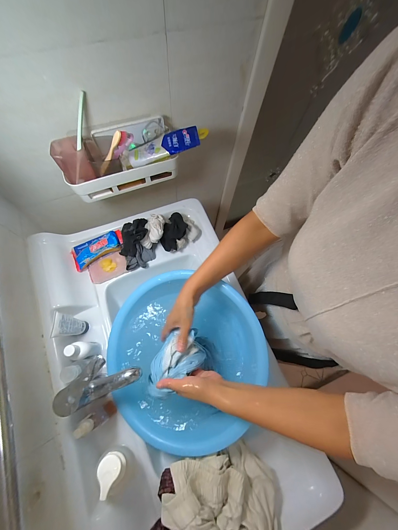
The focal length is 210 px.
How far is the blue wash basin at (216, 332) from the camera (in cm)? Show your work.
Edges: (187, 270), (187, 456)
Actual size ≈ 44.2 cm
Size in pixels = 456 - 270 = 186 px
Distance = focal length * actual size / size in pixels = 210 * 44.2 / 186 = 49.9 cm
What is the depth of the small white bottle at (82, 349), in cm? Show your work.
Edges: (63, 354), (101, 346)
Actual size ≈ 8.8 cm
Size in pixels = sqrt((101 - 63)^2 + (354 - 346)^2) = 39 px
Distance = focal length * actual size / size in pixels = 210 * 8.8 / 39 = 47.4 cm
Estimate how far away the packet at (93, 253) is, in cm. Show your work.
Edges: (74, 261), (122, 239)
Actual size ≈ 15.0 cm
Size in pixels = sqrt((122 - 74)^2 + (261 - 239)^2) = 53 px
Distance = focal length * actual size / size in pixels = 210 * 15.0 / 53 = 59.4 cm
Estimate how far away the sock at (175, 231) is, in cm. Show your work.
Edges: (182, 216), (164, 249)
Actual size ≈ 10.9 cm
Size in pixels = sqrt((182 - 164)^2 + (249 - 216)^2) = 38 px
Distance = focal length * actual size / size in pixels = 210 * 10.9 / 38 = 60.2 cm
